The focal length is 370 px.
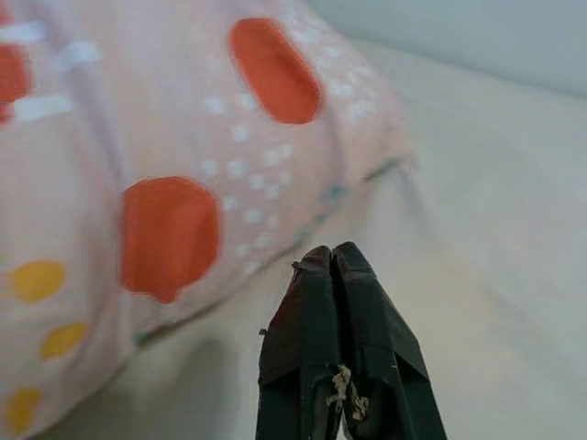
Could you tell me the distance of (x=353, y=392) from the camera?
0.214 feet

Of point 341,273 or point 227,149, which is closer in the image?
point 341,273

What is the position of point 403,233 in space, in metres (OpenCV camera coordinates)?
(0.098, 0.017, 0.324)

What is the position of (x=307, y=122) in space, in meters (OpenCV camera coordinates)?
(0.009, -0.050, 0.204)

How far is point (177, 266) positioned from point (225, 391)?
0.329 ft

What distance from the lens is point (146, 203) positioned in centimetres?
12.6

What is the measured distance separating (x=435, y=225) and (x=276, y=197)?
0.651 feet

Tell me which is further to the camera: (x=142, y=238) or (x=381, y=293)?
(x=142, y=238)

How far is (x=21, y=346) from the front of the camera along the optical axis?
0.108m

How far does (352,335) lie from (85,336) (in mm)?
99

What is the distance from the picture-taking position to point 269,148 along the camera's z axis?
7.17 inches

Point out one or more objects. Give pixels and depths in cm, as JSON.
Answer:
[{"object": "pillow", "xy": [137, 183], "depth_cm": 12.4}]

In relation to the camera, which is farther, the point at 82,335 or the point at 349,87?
the point at 349,87

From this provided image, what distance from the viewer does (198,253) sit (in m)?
0.154

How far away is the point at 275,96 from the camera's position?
0.182 metres

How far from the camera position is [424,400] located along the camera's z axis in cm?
6.5

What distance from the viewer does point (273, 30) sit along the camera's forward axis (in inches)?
7.19

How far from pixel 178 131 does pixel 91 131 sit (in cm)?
2.9
